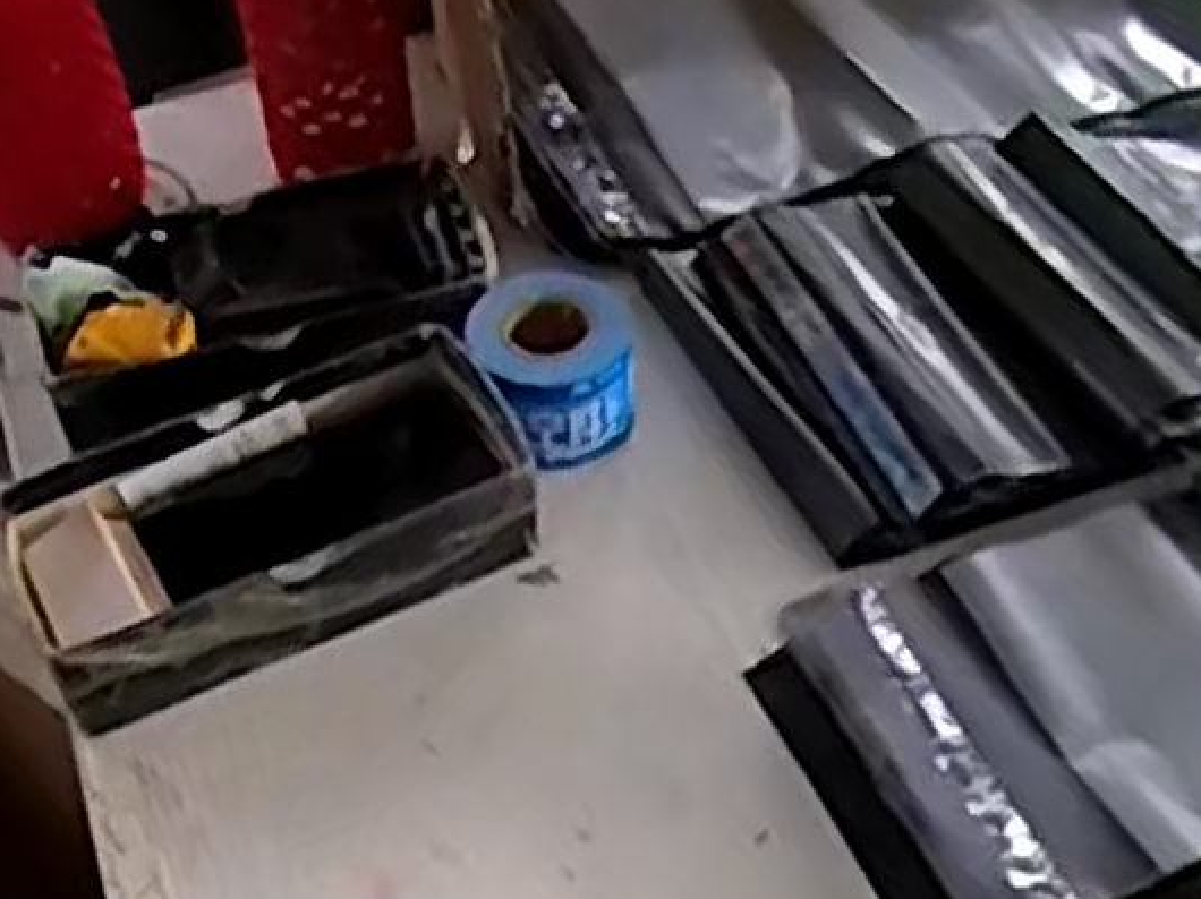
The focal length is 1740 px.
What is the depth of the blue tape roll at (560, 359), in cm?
80.8
